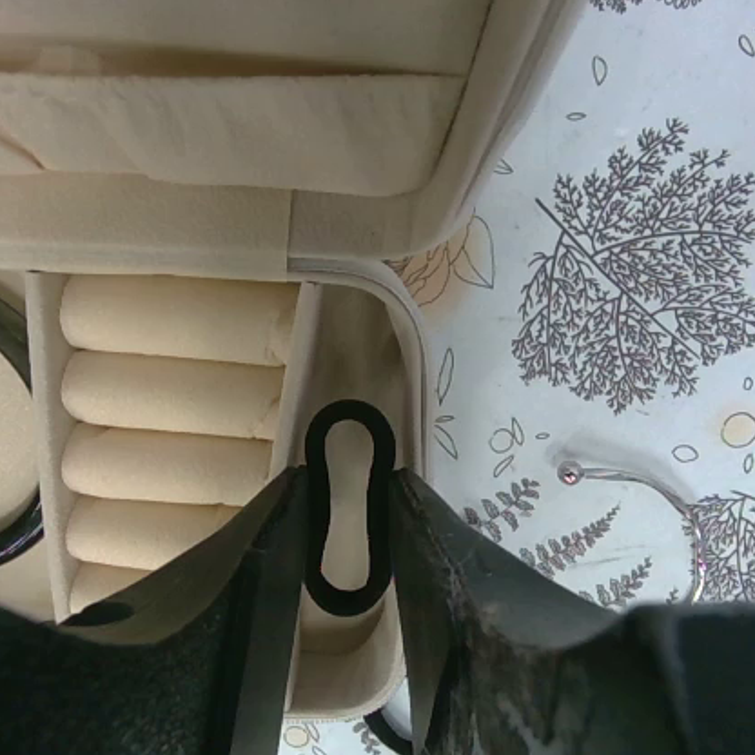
Input: Give me the side offset to the beige jewelry box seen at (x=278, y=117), measured from the fingertips.
Output: The lateral shift required before the jaws line up with the beige jewelry box is 0.4 in left.
